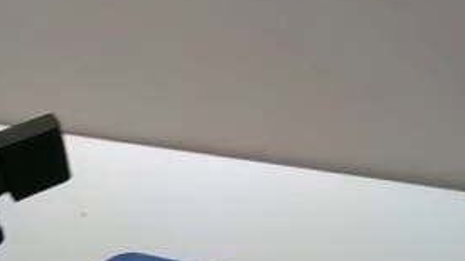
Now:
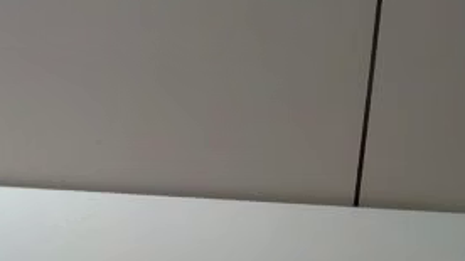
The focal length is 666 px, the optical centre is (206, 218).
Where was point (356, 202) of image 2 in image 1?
out of view
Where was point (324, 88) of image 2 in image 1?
out of view
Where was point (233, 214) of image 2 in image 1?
out of view
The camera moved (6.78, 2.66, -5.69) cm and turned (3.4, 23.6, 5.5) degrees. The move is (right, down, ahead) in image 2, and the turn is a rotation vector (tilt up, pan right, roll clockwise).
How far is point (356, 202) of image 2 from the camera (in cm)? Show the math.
In image 1: out of view, so can't triangulate
Depth: about 60.5 cm
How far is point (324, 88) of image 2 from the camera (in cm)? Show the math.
In image 1: out of view, so can't triangulate
Depth: about 55.9 cm
